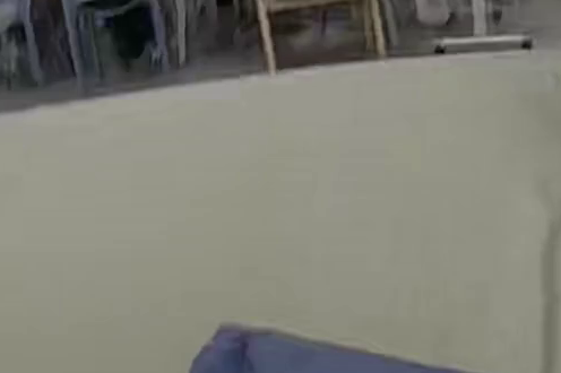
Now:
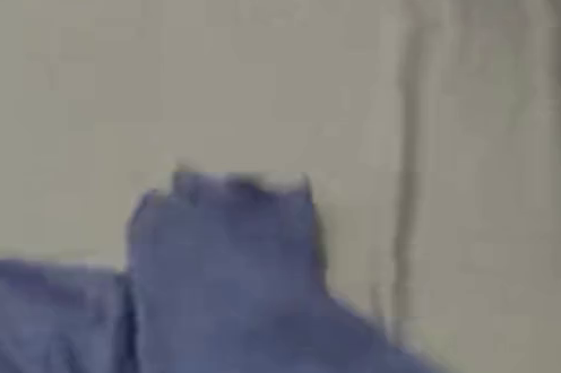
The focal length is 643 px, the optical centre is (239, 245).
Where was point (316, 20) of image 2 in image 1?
[455, 187]
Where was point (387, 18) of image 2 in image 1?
[523, 196]
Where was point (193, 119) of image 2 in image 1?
[336, 262]
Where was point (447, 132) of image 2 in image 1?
out of view
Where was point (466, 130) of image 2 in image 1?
out of view
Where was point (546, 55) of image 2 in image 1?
out of view
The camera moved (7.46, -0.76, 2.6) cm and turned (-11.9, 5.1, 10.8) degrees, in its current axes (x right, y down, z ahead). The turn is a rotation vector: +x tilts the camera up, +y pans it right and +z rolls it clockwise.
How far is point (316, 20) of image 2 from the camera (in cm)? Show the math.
Same point in image 1: (455, 187)
Lens distortion: too large to triangulate
Depth by eye ≈ 70.0 cm
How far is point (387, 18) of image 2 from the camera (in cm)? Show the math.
Same point in image 1: (523, 196)
Lens distortion: too large to triangulate
Depth by eye ≈ 66.4 cm
